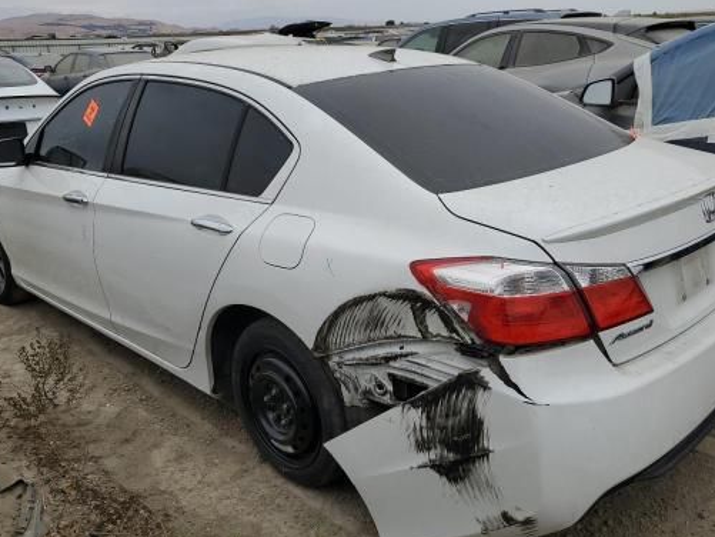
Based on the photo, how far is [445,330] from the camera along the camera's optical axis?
6.94ft

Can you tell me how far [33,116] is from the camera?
6.73 meters

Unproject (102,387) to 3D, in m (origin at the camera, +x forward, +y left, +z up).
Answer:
(3.82, 1.26, -0.59)

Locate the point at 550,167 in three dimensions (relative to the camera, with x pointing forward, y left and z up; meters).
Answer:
(2.63, -0.65, 0.34)

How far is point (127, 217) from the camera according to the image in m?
3.32

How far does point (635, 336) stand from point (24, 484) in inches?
91.6

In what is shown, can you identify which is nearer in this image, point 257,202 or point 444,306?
point 444,306

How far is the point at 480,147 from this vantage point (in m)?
2.68

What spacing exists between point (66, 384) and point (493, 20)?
7.52m

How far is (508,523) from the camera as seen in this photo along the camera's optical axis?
2.15 metres

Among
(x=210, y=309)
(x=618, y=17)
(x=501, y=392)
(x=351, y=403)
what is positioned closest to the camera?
(x=501, y=392)

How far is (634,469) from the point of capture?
2153mm

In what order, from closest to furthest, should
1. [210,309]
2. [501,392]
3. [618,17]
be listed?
[501,392], [210,309], [618,17]

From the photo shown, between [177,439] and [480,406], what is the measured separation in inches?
67.9

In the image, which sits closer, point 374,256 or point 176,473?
point 374,256

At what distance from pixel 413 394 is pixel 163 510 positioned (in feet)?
3.91

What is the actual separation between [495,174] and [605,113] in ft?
8.96

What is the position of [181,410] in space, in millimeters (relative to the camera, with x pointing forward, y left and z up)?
(3581, 813, -658)

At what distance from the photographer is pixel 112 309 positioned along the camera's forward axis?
3.62 metres

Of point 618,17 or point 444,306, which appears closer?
point 444,306

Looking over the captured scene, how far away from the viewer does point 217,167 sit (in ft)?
9.85

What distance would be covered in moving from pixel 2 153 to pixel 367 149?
99.5 inches

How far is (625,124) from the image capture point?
15.7 ft
